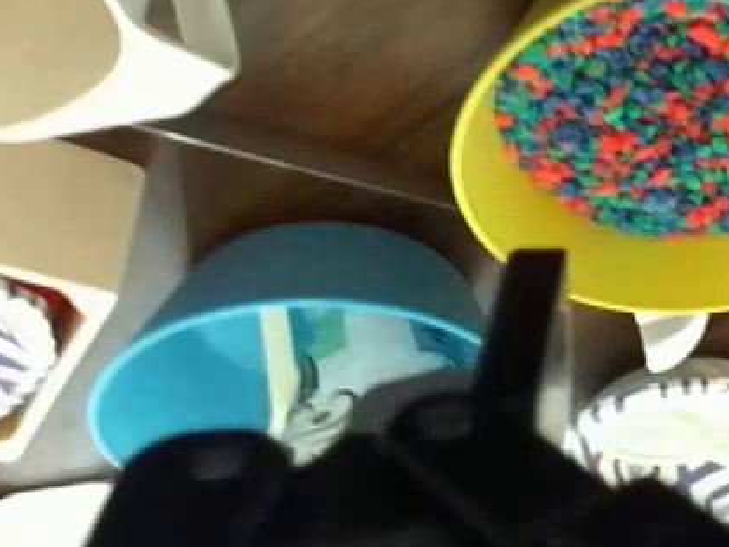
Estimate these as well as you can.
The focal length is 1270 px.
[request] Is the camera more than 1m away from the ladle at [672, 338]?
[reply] no
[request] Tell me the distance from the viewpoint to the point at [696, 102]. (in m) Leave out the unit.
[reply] 0.435
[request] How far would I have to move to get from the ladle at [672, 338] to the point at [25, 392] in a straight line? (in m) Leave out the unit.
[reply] 0.250
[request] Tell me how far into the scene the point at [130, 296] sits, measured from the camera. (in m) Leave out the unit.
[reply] 0.596
